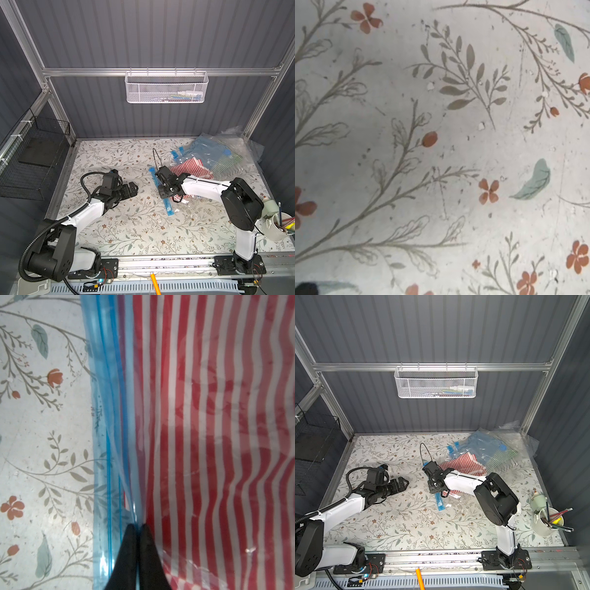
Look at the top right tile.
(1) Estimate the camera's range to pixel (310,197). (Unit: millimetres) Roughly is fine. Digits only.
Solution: 137
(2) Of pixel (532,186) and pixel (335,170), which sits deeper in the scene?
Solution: pixel (532,186)
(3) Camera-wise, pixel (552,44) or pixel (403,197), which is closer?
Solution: pixel (403,197)
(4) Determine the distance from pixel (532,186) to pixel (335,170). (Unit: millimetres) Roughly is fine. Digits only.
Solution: 96
